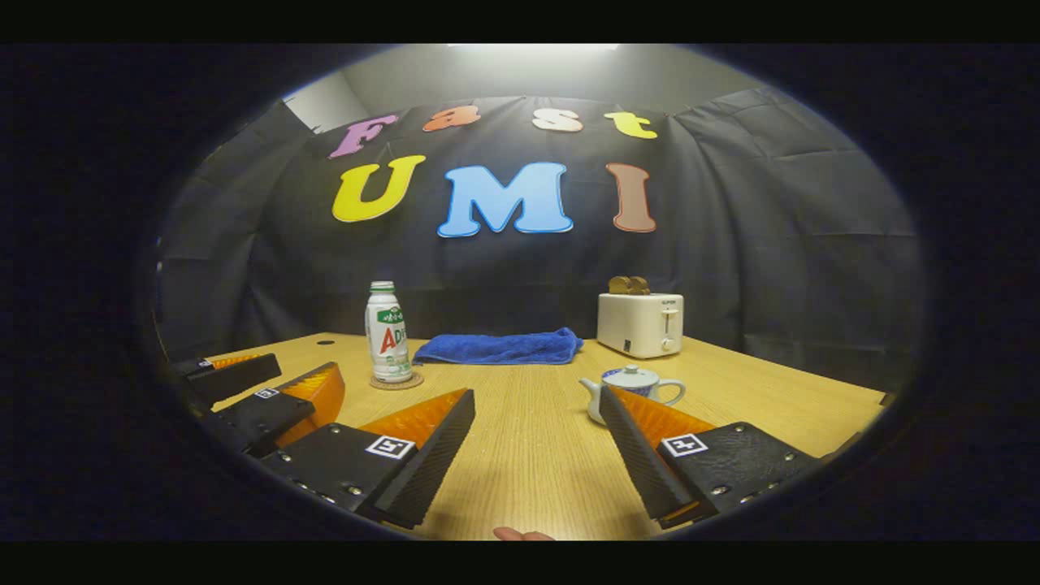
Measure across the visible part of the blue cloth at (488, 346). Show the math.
Physical size ≈ 34.3 cm
Edges: (421, 347), (581, 345)
Apparent size = √((581 - 421)² + (347 - 345)²) = 160 px
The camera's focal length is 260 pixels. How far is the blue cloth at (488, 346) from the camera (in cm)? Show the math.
Depth = focal length × physical size / apparent size = 260 × 34.3 / 160 = 55.7 cm
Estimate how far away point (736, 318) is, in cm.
53.6
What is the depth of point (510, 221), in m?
0.67
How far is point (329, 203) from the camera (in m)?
0.64
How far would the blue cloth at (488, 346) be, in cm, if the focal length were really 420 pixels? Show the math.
Depth = focal length × physical size / apparent size = 420 × 34.3 / 160 = 90.0 cm
